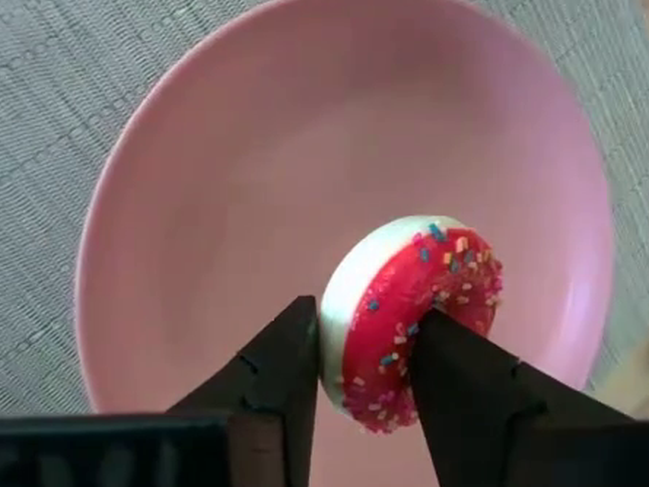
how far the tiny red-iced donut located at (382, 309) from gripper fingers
about 2.2 centimetres

